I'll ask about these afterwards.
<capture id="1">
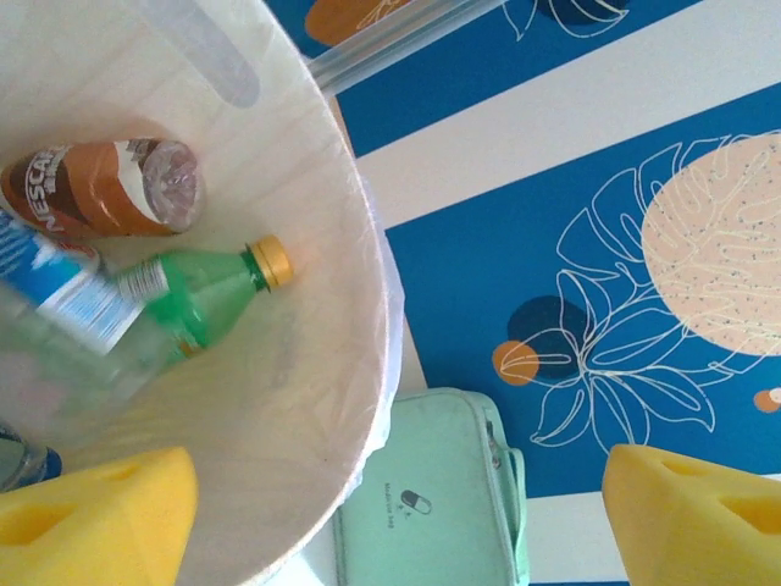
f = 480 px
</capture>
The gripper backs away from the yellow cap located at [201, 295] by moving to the right.
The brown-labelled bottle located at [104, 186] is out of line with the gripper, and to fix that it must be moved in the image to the right.
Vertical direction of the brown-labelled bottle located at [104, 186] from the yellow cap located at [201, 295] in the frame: up
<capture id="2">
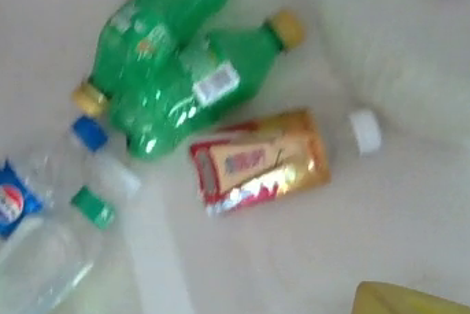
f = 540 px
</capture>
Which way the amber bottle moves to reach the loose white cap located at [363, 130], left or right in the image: right.
